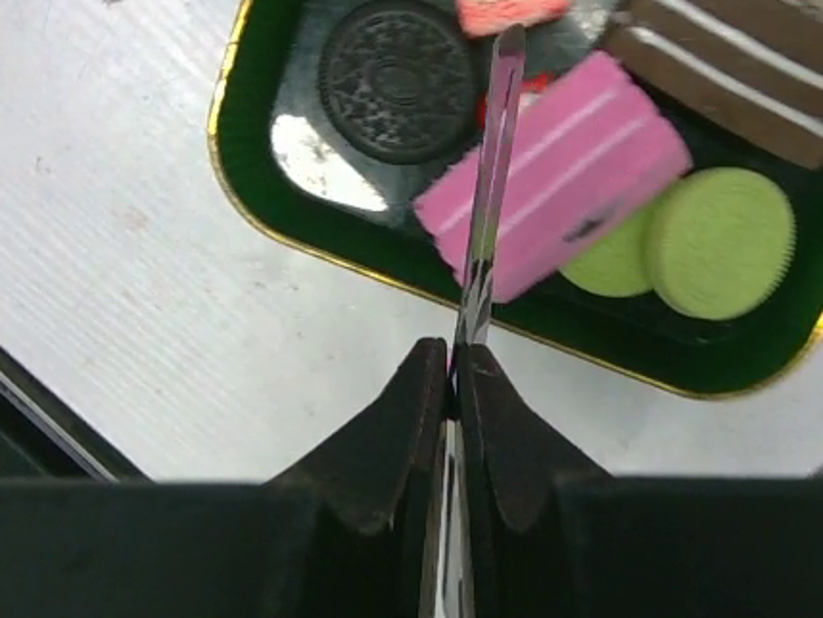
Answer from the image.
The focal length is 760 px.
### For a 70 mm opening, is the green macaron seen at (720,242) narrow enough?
Yes

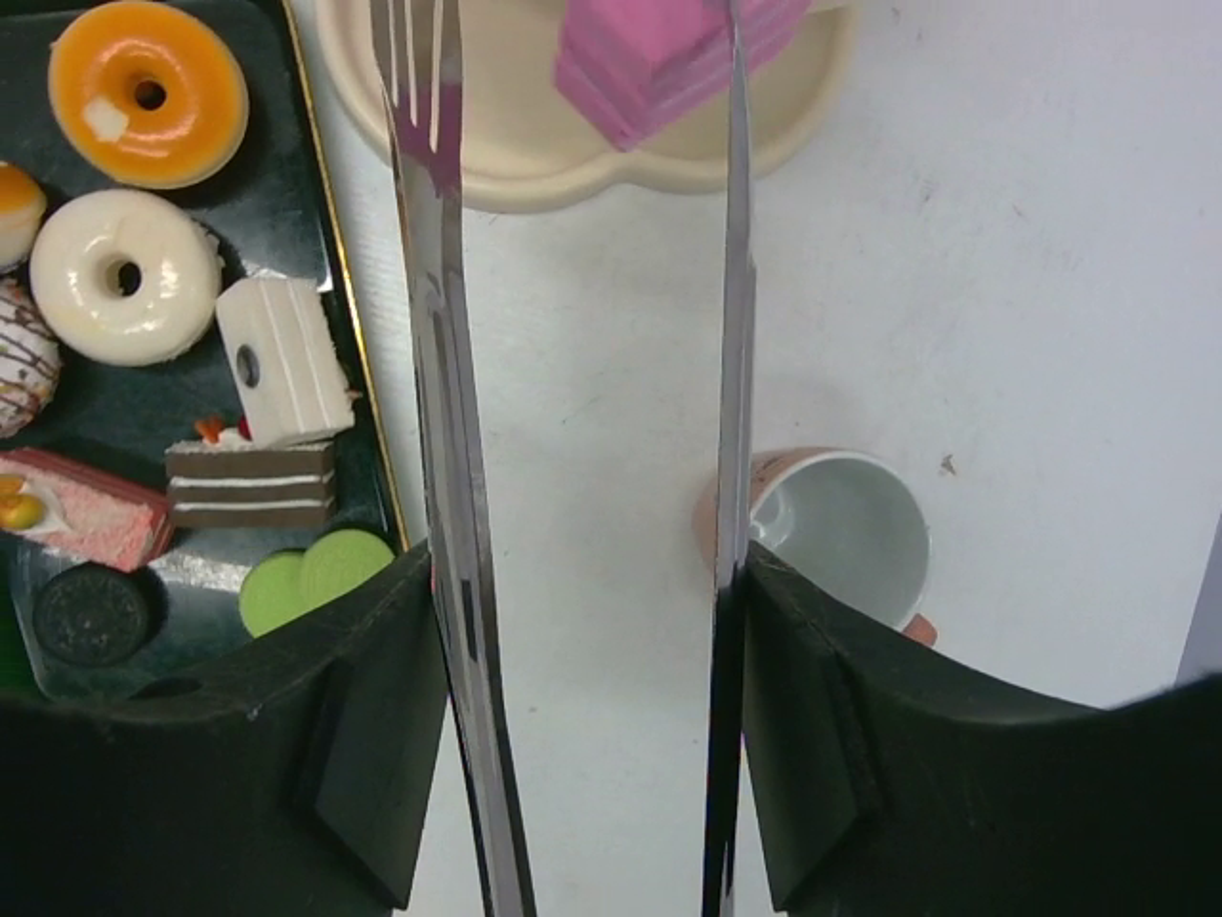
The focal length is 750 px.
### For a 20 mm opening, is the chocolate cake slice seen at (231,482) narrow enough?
No

